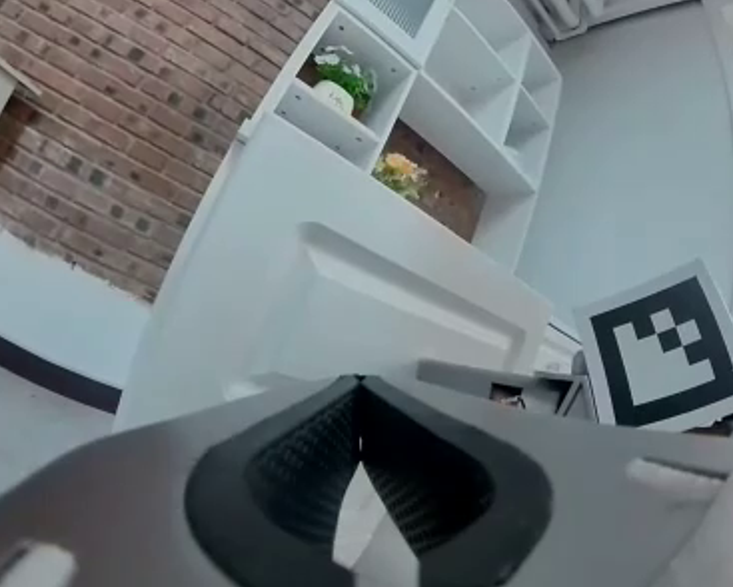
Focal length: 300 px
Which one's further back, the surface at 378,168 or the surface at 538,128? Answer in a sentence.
Of the pair the surface at 378,168 and the surface at 538,128, the one farther out is the surface at 538,128.
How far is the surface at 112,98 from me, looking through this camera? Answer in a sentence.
The distance between the lens and the surface at 112,98 is 56.2 cm.
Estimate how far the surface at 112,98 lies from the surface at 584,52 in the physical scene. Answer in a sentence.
The surface at 584,52 and the surface at 112,98 sit about 245.2 cm from each other.
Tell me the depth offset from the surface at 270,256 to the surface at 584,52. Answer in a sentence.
Depth-wise, the surface at 584,52 exceeds the surface at 270,256 by 112.0 cm.
